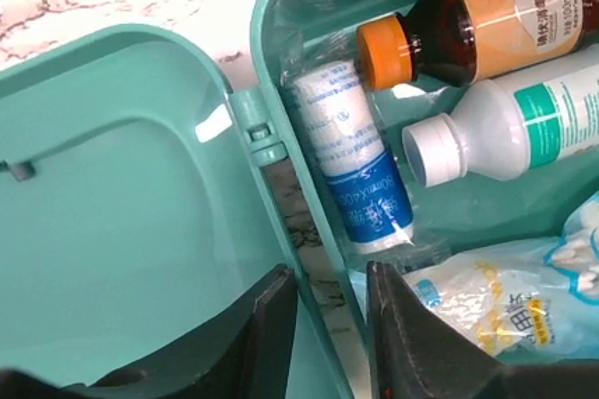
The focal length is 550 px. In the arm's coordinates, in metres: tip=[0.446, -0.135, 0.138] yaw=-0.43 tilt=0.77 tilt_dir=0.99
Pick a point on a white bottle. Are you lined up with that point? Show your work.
White bottle: at (534, 116)
Going straight down, the gripper lands at: (305, 217)
Offset right in the picture ~ 0.091 m
Offset up in the picture ~ 0.046 m
Picture right, in the arm's axes = (cos(yaw), sin(yaw)) = (cos(-0.43), sin(-0.43)) = (0.909, -0.417)
Picture up, in the arm's axes = (-sin(yaw), cos(yaw)) = (0.417, 0.909)
Move = offset right * picture right + offset up * picture up = 0.091 * (0.909, -0.417) + 0.046 * (0.417, 0.909) = (0.102, 0.004) m
Target = tip + move = (0.446, -0.135) + (0.102, 0.004) = (0.548, -0.131) m
Length of the move = sqrt(0.102**2 + 0.004**2) = 0.102 m
Lined up (within 0.02 m)? 0.102 >= 0.02, so no
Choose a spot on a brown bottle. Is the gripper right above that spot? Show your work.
Brown bottle: at (501, 18)
Going straight down, the gripper lands at: (305, 217)
Offset right in the picture ~ 0.076 m
Offset up in the picture ~ 0.084 m
Picture right, in the arm's axes = (cos(yaw), sin(yaw)) = (cos(-0.43), sin(-0.43)) = (0.909, -0.417)
Picture up, in the arm's axes = (-sin(yaw), cos(yaw)) = (0.417, 0.909)
Move = offset right * picture right + offset up * picture up = 0.076 * (0.909, -0.417) + 0.084 * (0.417, 0.909) = (0.104, 0.045) m
Target = tip + move = (0.446, -0.135) + (0.104, 0.045) = (0.550, -0.090) m
Length of the move = sqrt(0.104**2 + 0.045**2) = 0.113 m
Lined up (within 0.02 m)? 0.113 >= 0.02, so no
